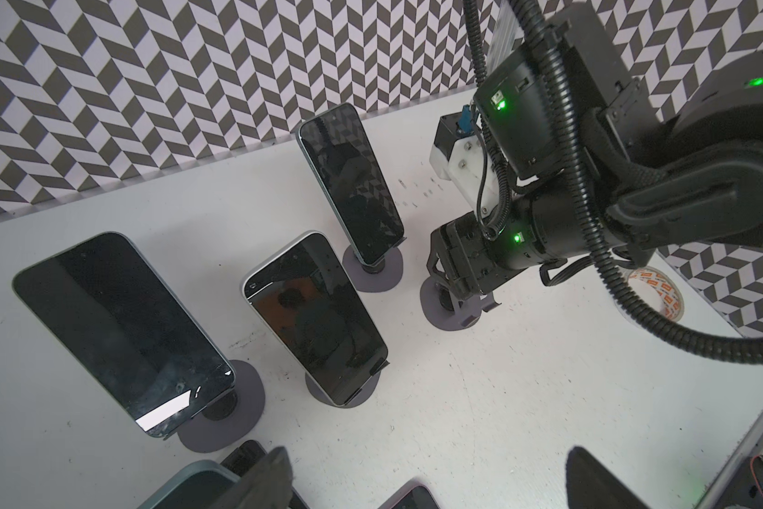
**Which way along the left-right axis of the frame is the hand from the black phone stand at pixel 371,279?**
right

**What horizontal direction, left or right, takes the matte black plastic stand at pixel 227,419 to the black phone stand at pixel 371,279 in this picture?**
right

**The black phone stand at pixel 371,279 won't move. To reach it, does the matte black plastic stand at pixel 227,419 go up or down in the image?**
up

